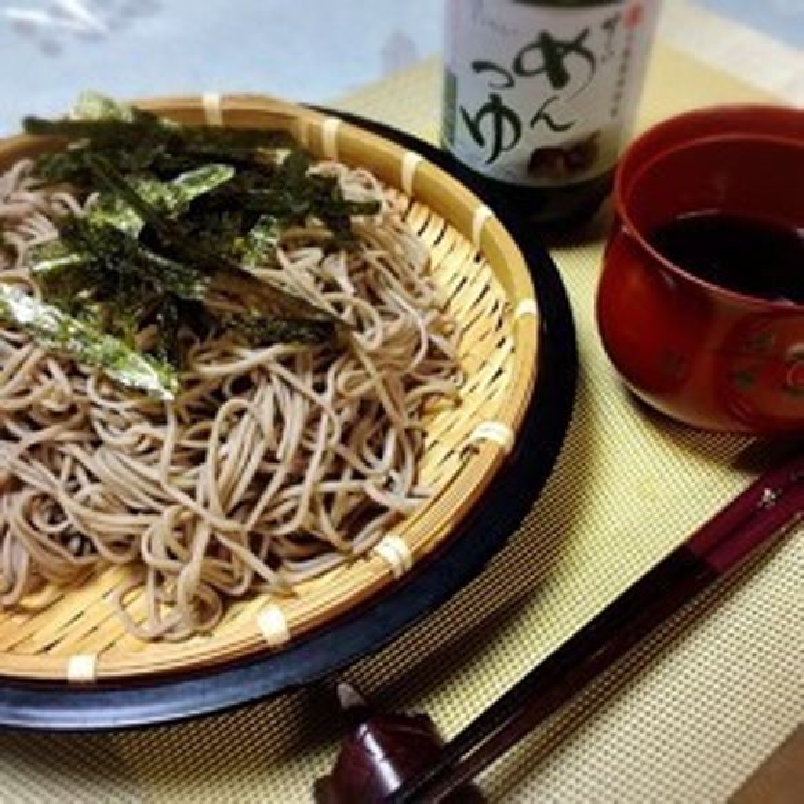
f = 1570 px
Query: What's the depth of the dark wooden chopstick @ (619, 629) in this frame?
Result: 47.7 centimetres
